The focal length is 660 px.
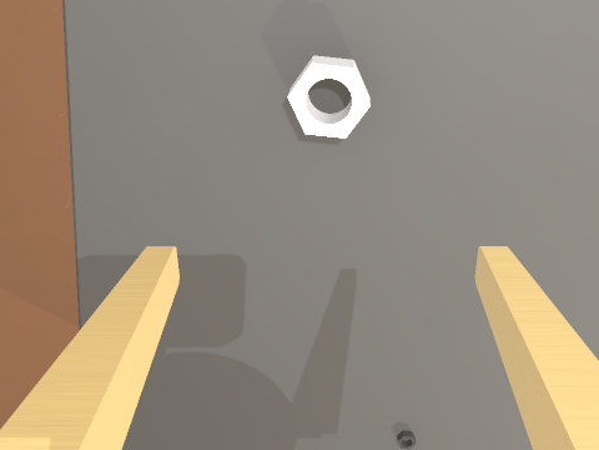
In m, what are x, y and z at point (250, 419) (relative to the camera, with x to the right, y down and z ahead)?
(-0.029, 0.115, 0.396)

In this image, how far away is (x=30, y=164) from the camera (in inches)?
46.74

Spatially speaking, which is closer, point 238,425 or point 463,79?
point 463,79

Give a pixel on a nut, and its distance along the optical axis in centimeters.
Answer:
(318, 118), 30.2 centimeters

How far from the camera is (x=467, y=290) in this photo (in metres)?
0.35

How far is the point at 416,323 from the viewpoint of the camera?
1.179 ft

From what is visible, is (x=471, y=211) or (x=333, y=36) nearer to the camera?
(x=333, y=36)

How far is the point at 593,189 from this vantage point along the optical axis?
31.9 centimetres

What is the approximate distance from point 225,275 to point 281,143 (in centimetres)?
8.0

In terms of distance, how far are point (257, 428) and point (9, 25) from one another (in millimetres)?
926

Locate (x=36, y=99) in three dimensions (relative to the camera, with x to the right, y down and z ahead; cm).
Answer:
(-43.8, -21.0, 113.6)

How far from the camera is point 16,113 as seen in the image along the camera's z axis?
3.768 feet

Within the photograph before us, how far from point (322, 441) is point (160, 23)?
25.3 cm

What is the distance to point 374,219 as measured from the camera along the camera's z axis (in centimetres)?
33.5

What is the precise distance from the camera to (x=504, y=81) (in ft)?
0.99

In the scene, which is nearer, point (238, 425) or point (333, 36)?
point (333, 36)

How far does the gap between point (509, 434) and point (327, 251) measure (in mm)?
161

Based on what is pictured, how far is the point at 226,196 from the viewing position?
33.5cm
